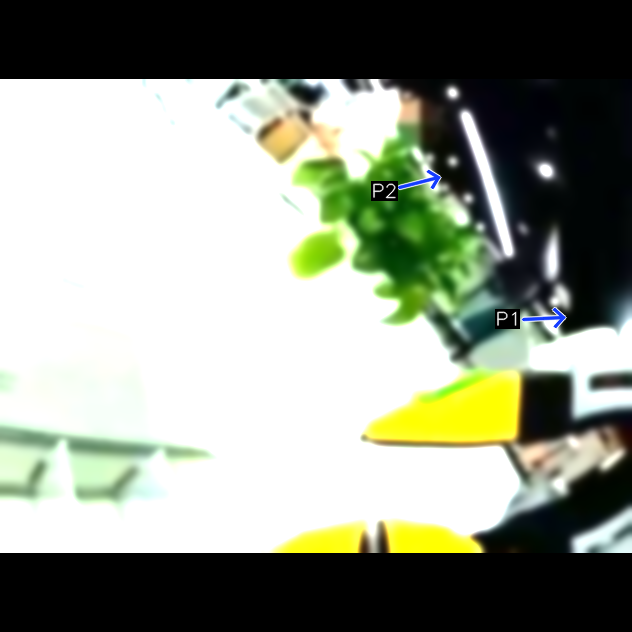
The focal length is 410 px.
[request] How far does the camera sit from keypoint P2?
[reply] From the lens, keypoint P2 is about 5118 mm away.
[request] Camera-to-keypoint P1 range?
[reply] In this image, the depth of keypoint P1 is roughly 4730 mm.
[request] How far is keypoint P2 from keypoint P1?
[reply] distance from keypoint P2 to keypoint P1 is roughly 2567 mm
